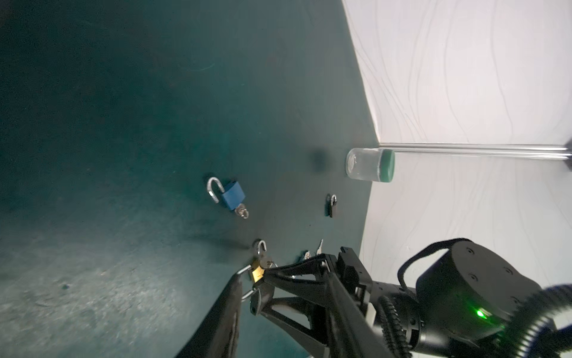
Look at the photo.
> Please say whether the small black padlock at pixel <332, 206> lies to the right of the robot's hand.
Yes
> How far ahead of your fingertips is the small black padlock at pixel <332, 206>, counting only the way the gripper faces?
13.3 inches
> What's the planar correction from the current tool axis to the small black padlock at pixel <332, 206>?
Right 5.0 inches, down 7.9 inches
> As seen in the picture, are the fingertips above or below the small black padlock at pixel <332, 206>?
Below
